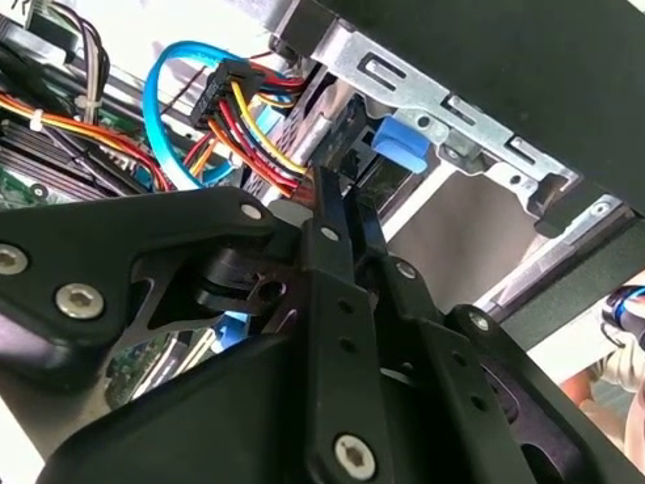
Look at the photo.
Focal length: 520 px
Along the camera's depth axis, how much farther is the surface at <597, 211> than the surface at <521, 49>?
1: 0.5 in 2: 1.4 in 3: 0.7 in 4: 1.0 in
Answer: 2: 1.4 in
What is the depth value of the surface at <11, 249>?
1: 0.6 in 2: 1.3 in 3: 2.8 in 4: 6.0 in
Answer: 3: 2.8 in
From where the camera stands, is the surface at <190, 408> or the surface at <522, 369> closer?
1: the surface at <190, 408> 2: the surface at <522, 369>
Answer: 1: the surface at <190, 408>
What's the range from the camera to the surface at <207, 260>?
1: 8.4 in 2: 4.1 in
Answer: 2: 4.1 in
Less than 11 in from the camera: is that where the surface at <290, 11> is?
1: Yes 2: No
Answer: 1: Yes
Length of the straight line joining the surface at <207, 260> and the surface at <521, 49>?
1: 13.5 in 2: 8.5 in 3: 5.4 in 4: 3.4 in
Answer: 4: 3.4 in
